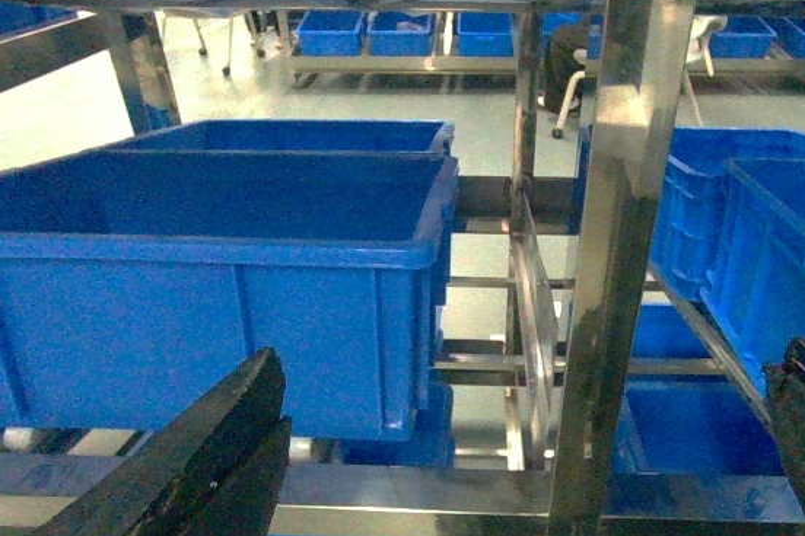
need to line the fingers up with the blue crate at (143, 280), which way, left or right?
Answer:
left
How far is the blue crate at (143, 280) in front of your fingers, counting only the gripper's forward direction (millimetres)? Leave out the unit.
Answer:
273
